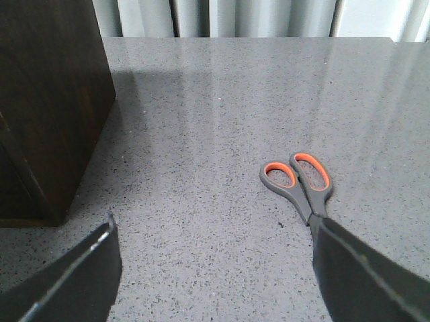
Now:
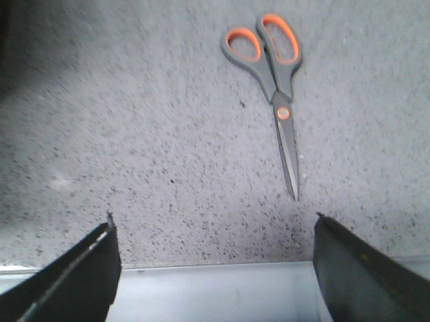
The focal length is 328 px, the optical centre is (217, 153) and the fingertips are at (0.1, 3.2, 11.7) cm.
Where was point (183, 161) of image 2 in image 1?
[225, 274]
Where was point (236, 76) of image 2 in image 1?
[274, 200]
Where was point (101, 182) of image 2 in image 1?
[147, 290]
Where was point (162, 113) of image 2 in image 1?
[208, 228]
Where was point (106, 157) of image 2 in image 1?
[154, 267]
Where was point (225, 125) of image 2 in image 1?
[265, 242]
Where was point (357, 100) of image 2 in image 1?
[392, 226]
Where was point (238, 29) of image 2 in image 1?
[275, 163]
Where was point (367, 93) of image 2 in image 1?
[401, 221]
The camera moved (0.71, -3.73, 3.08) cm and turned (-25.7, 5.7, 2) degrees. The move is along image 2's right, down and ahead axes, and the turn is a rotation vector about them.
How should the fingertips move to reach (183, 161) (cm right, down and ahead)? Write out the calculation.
In image 1: (225, 274)
Lens distortion: small
Corrected for the turn = (225, 274) rotated by (25.7, -5.7, -2) degrees = (194, 122)
Shift in y = 122 - 161 = -39 px
Pixels from centre = 122 - 153 = -31 px
Depth = (focal length * move down - pixels from centre * move ahead) / shift = (328 * (-3.73) - (-31) * 3.08) / (-39) = (-1223.44 - (-95.48)) / (-39) = -1127.96 / (-39) = 28.9 cm
Right of the camera = (x - centre x) * depth / focal length = (183 - 217) * 28.9 / 328 = -3.0 cm
Down from the camera = (y - centre y) * depth / focal length = (161 - 153) * 28.9 / 328 = 0.7 cm
From the fingertips = (right, down, depth) - fingertips = (-3.0, 0.7, 28.9) - (0.1, 3.2, 11.7) = (-3.1, -2.5, 17.2) cm
Between the fingers? no
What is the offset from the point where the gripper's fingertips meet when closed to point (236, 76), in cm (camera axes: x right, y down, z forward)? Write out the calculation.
In image 1: (274, 200)
Lens distortion: small
Corrected for the turn = (274, 200) rotated by (25.7, -5.7, -2) degrees = (241, 48)
Shift in y = 48 - 76 = -28 px
Pixels from centre = 48 - 153 = -105 px
Depth = (focal length * move down - pixels from centre * move ahead) / shift = (328 * (-3.73) - (-105) * 3.08) / (-28) = (-1223.44 - (-323.4)) / (-28) = -900.04 / (-28) = 32.1 cm
Right of the camera = (x - centre x) * depth / focal length = (236 - 217) * 32.1 / 328 = 1.9 cm
Down from the camera = (y - centre y) * depth / focal length = (76 - 153) * 32.1 / 328 = -7.5 cm
From the fingertips = (right, down, depth) - fingertips = (1.9, -7.5, 32.1) - (0.1, 3.2, 11.7) = (1.8, -10.7, 20.4) cm
Between the fingers? no
